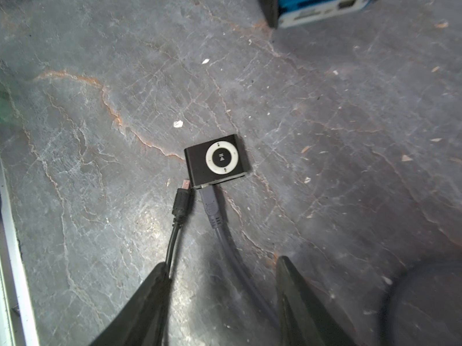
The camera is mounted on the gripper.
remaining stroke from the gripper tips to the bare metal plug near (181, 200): 5 centimetres
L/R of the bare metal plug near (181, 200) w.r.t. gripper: left
